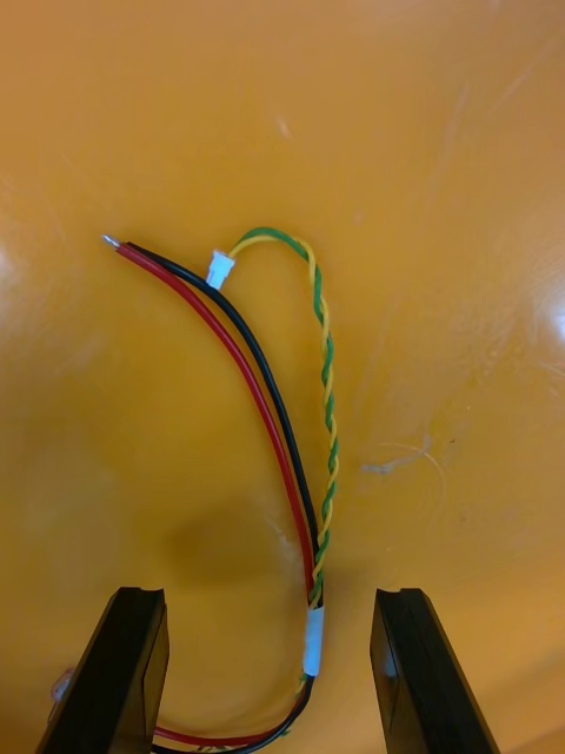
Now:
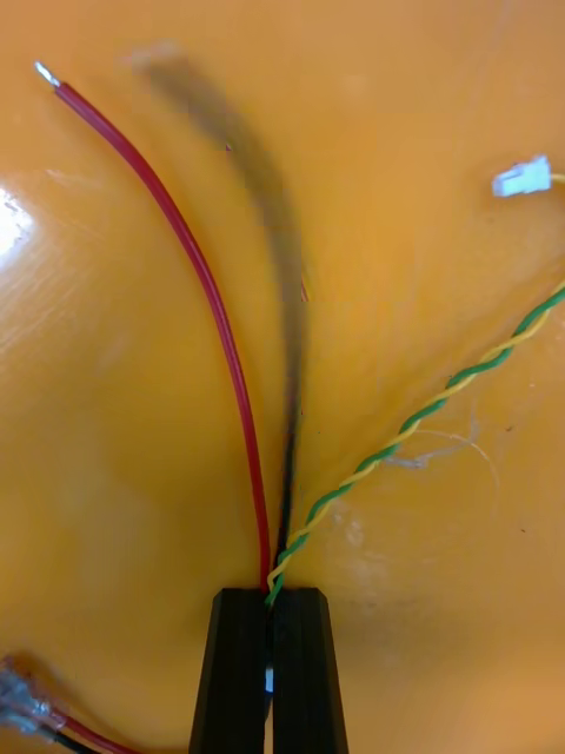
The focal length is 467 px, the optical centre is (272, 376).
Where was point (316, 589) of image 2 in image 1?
moved
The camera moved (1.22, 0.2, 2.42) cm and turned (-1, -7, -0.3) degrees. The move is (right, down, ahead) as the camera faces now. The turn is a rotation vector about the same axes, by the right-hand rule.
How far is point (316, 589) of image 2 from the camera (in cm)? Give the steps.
Match in image 1: it moved, so can't triangulate
Depth ~ 10.1 cm
